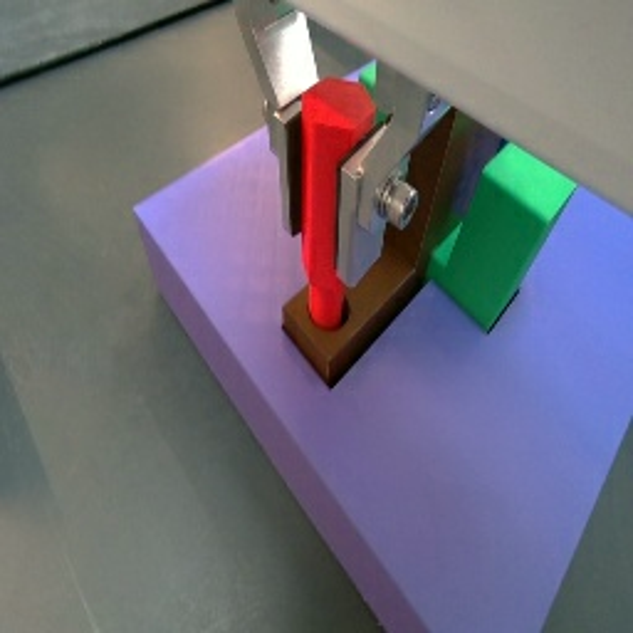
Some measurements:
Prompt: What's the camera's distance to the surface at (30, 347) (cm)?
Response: Close to 22.8cm.

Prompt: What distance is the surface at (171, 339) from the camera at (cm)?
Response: Roughly 23.7cm from the viewpoint.

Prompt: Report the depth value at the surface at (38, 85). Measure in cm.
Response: 34.6cm or so.

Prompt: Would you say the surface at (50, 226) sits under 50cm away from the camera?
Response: yes

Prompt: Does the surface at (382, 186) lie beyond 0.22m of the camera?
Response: no

